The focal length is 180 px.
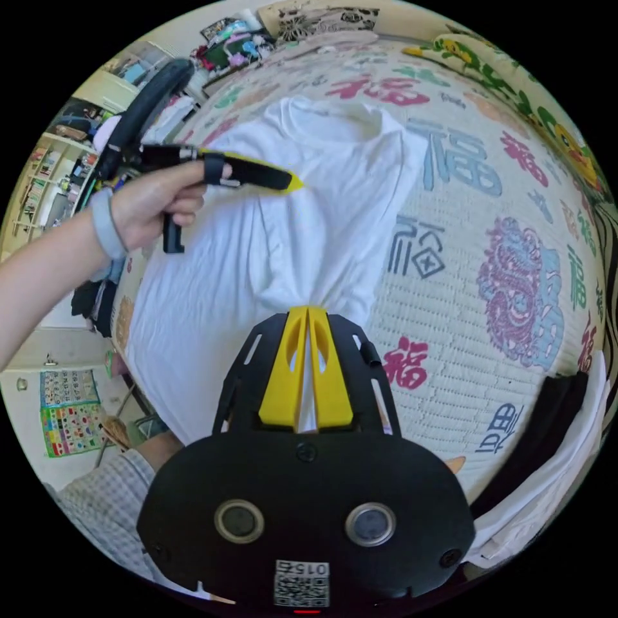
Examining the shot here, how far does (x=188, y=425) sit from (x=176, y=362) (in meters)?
0.103

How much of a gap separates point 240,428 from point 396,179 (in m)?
0.231

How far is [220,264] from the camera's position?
0.202 metres

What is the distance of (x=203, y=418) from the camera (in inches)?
8.00

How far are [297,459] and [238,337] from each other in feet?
0.534

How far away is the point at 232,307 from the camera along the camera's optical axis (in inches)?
7.52

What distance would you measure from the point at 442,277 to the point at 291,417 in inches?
6.16

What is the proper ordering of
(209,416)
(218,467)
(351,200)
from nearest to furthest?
(218,467) < (351,200) < (209,416)

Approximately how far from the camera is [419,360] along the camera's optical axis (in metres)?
0.134

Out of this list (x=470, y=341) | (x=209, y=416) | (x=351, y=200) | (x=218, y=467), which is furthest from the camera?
(x=209, y=416)

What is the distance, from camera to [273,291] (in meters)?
0.174

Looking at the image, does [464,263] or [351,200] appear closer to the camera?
[464,263]

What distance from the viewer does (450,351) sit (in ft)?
0.413

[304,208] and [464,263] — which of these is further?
[304,208]

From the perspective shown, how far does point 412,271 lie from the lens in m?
0.139

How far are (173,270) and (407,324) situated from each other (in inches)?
13.13

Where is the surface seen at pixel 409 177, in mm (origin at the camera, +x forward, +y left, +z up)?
(139, -103, 142)

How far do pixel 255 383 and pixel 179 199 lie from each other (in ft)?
0.586

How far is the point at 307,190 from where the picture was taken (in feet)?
0.566

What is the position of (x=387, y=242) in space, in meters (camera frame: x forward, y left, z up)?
(0.146, -0.069, 0.065)

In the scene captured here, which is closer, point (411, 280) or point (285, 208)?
point (411, 280)

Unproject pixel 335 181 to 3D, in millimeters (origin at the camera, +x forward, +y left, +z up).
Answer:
(163, -27, 144)

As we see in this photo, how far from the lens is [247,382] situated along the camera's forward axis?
7.0cm
